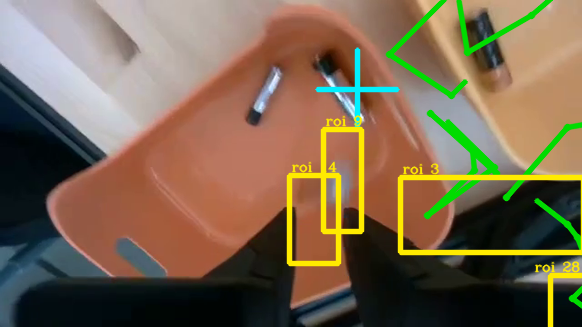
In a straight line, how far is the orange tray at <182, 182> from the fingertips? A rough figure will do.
17 cm
